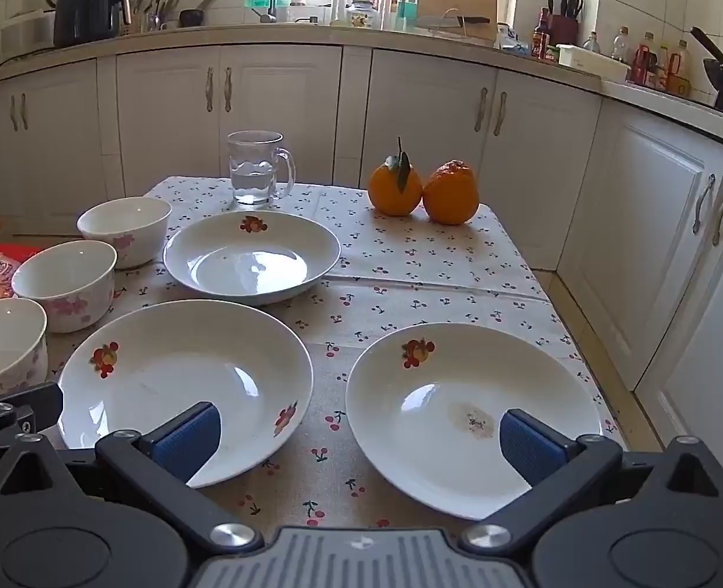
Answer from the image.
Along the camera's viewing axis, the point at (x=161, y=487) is 0.065m out.
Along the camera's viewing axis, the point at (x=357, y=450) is 0.272m out.
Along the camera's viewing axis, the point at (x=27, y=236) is 1.414m out.
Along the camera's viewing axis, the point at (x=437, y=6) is 1.377m out.
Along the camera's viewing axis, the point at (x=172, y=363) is 0.312m out.
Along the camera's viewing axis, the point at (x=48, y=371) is 0.287m out.
